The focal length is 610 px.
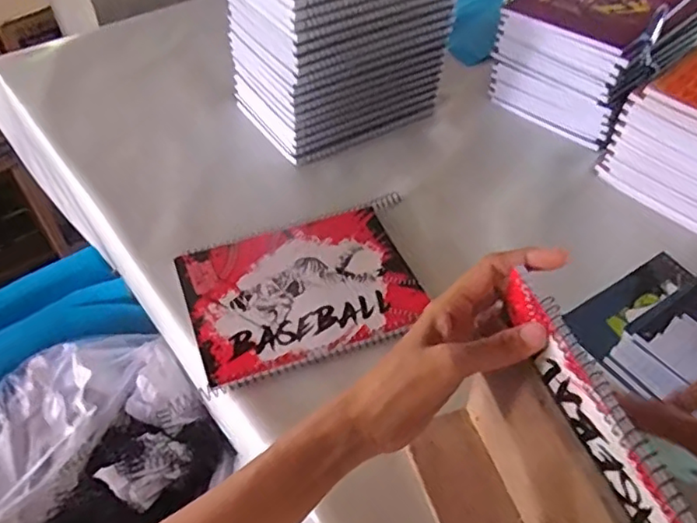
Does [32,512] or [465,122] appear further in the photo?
[465,122]

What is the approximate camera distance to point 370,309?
1.693 ft

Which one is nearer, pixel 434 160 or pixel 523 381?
pixel 523 381

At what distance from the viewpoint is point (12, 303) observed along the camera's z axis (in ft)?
1.954

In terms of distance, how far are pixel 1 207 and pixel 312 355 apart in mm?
1292

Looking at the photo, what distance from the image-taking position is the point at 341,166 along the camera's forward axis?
0.647 m

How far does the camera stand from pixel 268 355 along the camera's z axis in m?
0.485

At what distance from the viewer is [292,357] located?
1.586ft

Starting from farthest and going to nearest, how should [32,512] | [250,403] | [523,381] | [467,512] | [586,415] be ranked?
[32,512]
[250,403]
[467,512]
[523,381]
[586,415]

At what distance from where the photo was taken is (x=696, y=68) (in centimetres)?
57.2

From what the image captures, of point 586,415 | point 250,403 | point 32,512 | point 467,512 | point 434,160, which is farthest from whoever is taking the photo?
point 434,160

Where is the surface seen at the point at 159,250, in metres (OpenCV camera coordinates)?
(-0.179, -0.010, 0.573)

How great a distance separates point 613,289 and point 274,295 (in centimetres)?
29.8

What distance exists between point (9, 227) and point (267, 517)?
144.9 cm

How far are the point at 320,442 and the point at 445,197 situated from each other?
0.342m

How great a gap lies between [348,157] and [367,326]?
226 millimetres

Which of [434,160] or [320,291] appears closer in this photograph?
[320,291]

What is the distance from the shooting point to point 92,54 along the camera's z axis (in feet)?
2.536

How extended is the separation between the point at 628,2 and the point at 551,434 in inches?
20.99

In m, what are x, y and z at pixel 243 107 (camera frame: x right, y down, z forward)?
(-0.127, -0.187, 0.734)

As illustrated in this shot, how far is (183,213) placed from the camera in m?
0.596

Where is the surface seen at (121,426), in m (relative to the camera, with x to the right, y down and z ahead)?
(-0.223, 0.163, 0.597)

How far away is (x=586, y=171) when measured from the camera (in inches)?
25.34
